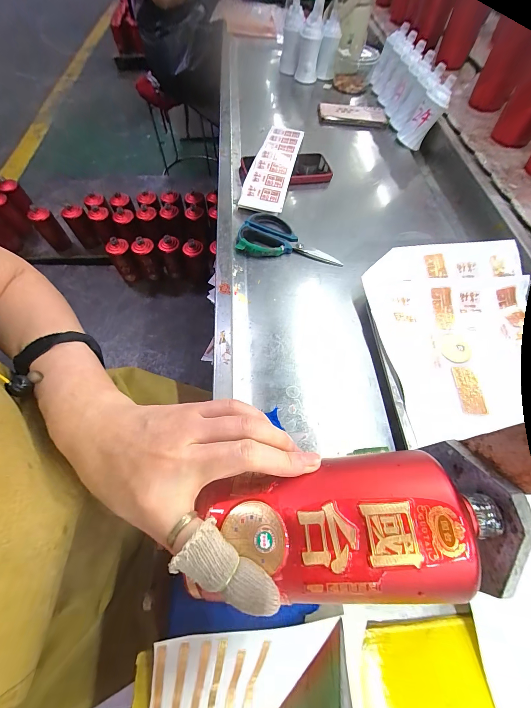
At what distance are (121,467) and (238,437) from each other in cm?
7.5

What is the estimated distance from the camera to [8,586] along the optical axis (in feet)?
0.465

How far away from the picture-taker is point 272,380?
0.338 m

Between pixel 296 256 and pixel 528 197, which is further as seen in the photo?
pixel 528 197

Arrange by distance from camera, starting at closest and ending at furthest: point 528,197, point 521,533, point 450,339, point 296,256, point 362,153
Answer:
point 521,533, point 450,339, point 296,256, point 528,197, point 362,153

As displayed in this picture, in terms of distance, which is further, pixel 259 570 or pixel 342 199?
pixel 342 199

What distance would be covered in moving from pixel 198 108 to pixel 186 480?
1543 millimetres

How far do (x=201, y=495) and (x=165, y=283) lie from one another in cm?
109.6

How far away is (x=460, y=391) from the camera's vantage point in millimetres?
342

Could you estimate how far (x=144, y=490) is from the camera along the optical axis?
164 mm

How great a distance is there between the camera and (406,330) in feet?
1.240

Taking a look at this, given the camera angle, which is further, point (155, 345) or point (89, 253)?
point (89, 253)

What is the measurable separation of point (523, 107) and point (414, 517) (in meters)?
0.862

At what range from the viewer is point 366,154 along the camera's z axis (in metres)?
0.830

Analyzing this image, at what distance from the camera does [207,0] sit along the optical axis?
986mm

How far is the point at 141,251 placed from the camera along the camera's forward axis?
1.042m

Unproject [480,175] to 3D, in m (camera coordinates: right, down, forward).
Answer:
(0.418, -0.349, 0.546)

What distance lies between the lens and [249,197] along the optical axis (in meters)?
0.486

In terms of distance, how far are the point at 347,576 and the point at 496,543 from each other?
0.361 ft

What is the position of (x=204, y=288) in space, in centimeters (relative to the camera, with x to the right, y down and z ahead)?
(-25.0, -27.0, 115.6)

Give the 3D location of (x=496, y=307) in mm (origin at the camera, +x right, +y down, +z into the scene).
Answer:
(327, -66, 397)

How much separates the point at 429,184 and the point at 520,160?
0.166 m

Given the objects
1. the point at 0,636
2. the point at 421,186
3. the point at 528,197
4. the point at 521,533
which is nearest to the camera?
the point at 0,636
